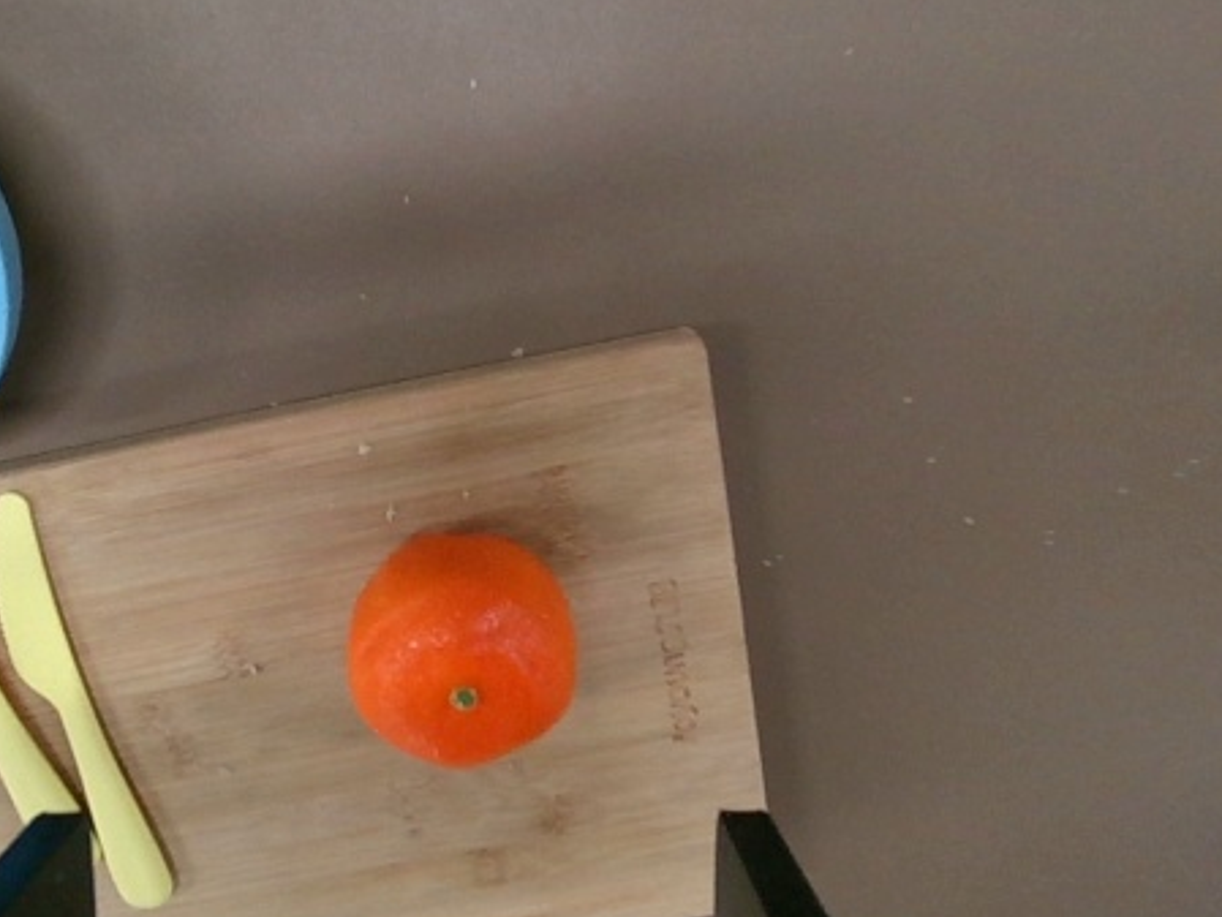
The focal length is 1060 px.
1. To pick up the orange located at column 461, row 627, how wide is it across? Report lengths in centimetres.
7.0
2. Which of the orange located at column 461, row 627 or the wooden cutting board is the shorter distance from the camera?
orange
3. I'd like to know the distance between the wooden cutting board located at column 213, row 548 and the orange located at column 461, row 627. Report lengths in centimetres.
9.9
